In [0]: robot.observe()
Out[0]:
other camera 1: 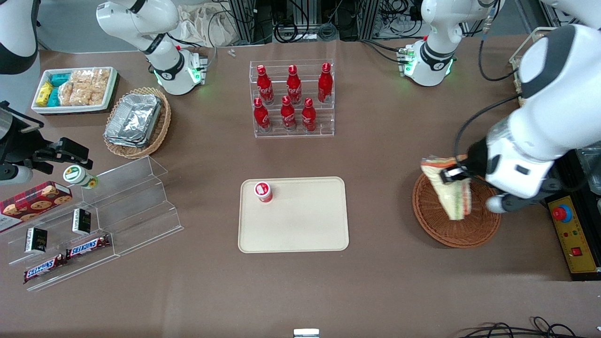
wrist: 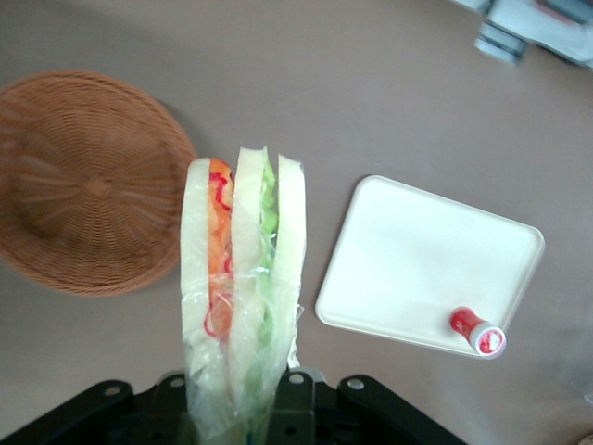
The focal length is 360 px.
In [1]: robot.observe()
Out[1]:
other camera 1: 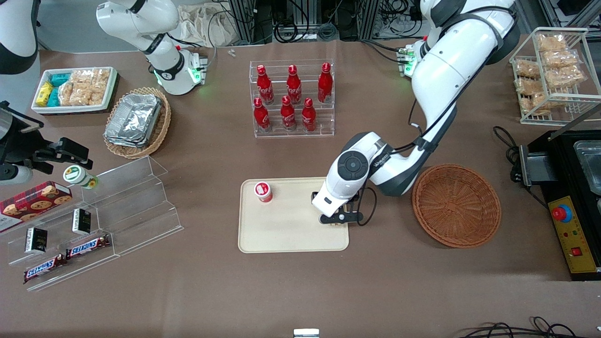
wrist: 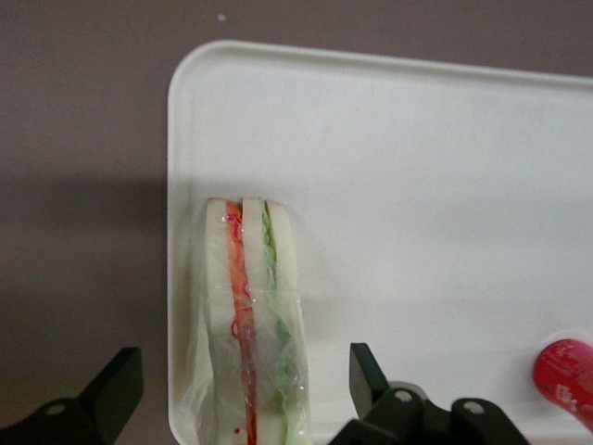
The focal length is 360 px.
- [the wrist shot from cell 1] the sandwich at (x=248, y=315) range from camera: 17.3 centimeters
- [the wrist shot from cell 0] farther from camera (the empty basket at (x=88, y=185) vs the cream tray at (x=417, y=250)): The cream tray
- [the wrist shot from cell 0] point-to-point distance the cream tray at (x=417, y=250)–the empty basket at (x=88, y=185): 52.6 centimeters
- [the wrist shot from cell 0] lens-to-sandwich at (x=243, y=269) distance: 11.7 centimeters
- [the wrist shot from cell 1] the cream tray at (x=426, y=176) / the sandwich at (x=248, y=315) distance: 14.6 centimeters
